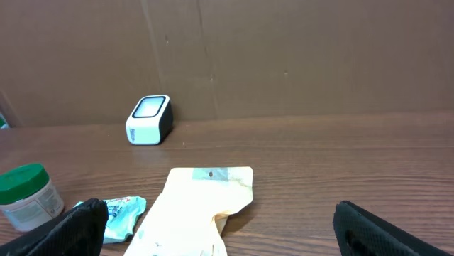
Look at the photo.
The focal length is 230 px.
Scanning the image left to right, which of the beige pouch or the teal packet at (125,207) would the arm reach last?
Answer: The beige pouch
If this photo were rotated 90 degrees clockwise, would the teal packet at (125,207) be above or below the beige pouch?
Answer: Above
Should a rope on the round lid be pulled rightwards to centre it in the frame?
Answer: Yes
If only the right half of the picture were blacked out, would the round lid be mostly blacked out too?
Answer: No
